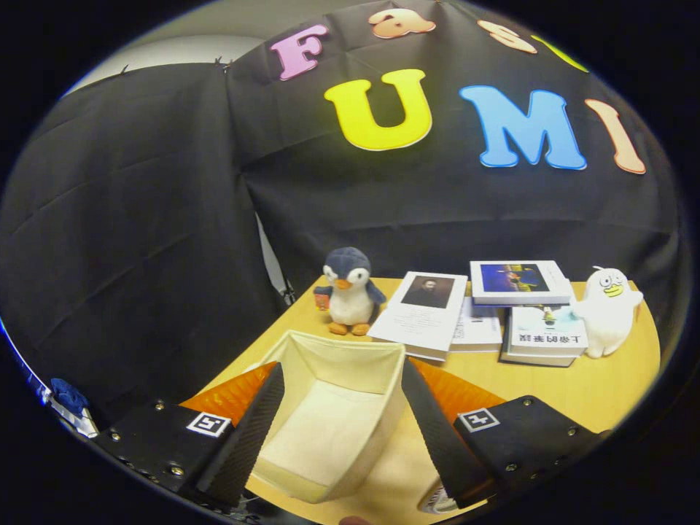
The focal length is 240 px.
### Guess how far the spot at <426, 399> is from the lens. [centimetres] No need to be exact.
9

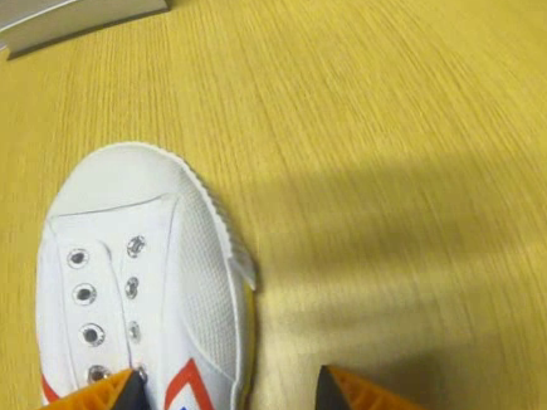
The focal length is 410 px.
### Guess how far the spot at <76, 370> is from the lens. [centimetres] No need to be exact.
14

